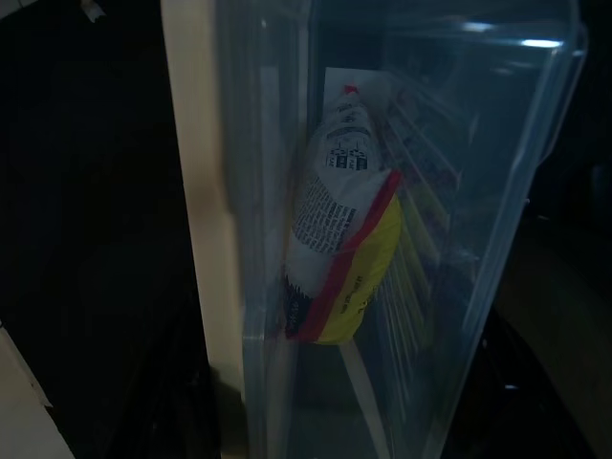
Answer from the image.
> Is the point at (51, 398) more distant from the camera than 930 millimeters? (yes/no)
No.
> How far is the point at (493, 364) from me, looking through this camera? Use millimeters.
72
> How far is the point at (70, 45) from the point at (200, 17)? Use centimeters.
62.0
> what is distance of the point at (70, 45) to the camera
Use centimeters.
54.5
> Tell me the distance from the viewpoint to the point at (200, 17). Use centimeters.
6.3
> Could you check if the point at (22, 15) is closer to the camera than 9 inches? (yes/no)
No.
